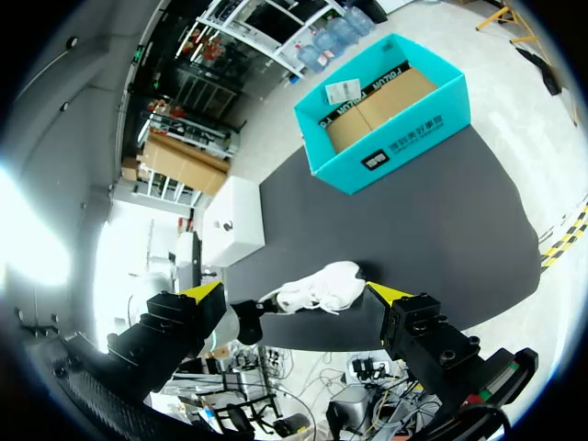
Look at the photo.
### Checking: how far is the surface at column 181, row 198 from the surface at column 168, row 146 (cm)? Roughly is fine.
Best guess: 241cm.

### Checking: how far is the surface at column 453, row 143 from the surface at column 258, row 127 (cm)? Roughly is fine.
Best guess: 312cm.

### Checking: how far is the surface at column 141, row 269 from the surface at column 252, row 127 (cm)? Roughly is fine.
Best guess: 391cm.

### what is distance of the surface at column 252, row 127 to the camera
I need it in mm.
Its depth is about 3180mm.

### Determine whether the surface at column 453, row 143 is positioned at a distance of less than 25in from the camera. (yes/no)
Yes

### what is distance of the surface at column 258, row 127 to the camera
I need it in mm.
Close to 2965mm.

